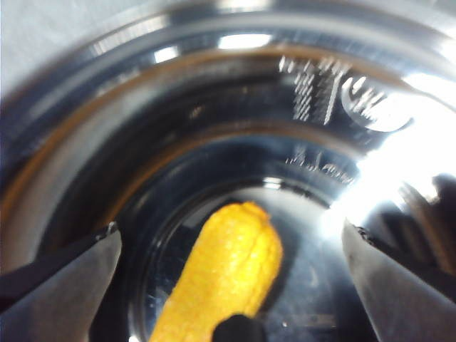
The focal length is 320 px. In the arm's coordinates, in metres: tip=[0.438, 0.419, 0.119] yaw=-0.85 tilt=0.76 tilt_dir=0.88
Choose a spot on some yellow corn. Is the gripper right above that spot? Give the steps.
Yellow corn: at (224, 278)
Spot straight below the gripper: (236, 236)
Gap right in the image ~ -0.005 m
Gap up in the image ~ -0.018 m
Image right, in the arm's axes = (cos(yaw), sin(yaw)) = (cos(-0.85), sin(-0.85)) = (0.660, -0.751)
Image up, in the arm's axes = (-sin(yaw), cos(yaw)) = (0.751, 0.660)
Move = gap right * image right + gap up * image up = -0.005 * (0.660, -0.751) + (-0.018) * (0.751, 0.660) = (-0.017, -0.008) m
New position = tip + move = (0.438, 0.419) + (-0.017, -0.008) = (0.421, 0.411) m
Distance to move = sqrt((-0.017)**2 + (-0.008)**2) = 0.019 m
Lined up (within 0.02 m)? 0.019 < 0.02, so yes
